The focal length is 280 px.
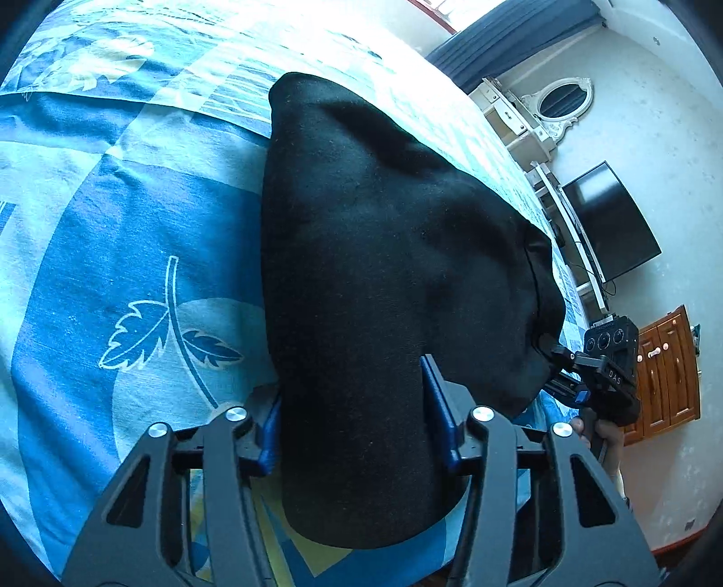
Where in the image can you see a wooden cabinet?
(669, 370)

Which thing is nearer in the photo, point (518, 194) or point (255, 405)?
point (255, 405)

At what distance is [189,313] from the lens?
9.6cm

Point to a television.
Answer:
(610, 221)

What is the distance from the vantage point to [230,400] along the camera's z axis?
0.306 feet

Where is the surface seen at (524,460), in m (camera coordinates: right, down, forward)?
(0.048, 0.050, 0.060)

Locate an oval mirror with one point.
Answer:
(556, 104)

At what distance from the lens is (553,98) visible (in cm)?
179.4

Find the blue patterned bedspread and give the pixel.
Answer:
[113,226]

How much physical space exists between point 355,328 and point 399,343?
0.065 feet

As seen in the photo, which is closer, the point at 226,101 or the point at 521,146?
the point at 226,101

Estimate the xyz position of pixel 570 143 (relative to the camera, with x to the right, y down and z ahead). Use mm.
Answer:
(1873, -1325, 1690)

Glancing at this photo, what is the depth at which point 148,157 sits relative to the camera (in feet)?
0.337

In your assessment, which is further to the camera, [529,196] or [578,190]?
[578,190]

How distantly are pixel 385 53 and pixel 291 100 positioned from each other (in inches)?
26.55

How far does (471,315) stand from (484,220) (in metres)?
0.081

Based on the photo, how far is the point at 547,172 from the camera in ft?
5.542

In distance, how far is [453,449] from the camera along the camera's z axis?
6.6 centimetres

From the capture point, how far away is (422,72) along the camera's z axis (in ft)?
2.306

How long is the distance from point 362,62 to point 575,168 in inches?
90.58

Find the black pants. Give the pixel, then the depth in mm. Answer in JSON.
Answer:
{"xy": [389, 271], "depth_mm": 111}

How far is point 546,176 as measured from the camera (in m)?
1.639
